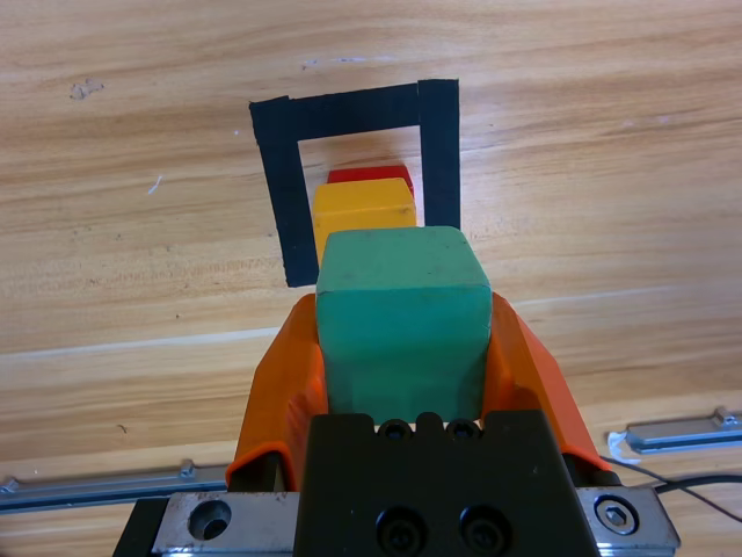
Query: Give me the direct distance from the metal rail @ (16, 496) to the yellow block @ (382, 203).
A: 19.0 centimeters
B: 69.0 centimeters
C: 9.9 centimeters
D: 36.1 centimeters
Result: D
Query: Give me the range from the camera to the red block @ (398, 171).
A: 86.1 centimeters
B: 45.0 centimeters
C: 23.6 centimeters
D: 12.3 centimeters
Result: C
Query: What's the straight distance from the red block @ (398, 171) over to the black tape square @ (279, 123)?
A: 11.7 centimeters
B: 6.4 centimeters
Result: B
